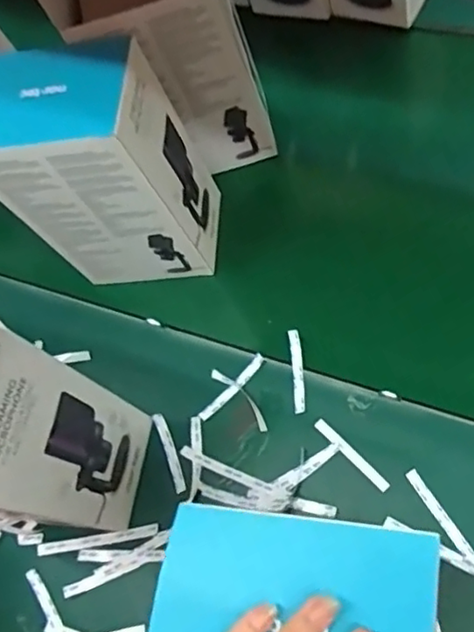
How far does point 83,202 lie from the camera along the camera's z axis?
59.2 centimetres

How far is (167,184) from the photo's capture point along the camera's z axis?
23.58 inches

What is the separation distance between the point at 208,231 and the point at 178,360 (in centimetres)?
15.2

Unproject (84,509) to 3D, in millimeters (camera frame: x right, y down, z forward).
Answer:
(-122, 164, 520)

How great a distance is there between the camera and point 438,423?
0.539m

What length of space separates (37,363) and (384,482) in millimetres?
314

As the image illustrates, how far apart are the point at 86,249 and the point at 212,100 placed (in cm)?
21.2

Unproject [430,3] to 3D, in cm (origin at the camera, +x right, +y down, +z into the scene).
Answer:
(26.4, -41.8, 77.3)

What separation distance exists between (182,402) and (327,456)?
0.163 m

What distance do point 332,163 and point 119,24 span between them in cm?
49.3

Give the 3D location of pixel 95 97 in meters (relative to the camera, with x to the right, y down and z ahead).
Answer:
(-0.112, -0.183, 0.534)

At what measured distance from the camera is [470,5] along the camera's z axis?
29.83 inches

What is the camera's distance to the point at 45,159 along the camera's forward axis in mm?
541

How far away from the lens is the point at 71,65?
21.92 inches

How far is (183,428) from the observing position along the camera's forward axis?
615 millimetres

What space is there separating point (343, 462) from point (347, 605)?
26.0 cm

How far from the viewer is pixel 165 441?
24.42 inches

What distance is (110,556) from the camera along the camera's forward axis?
23.17 inches
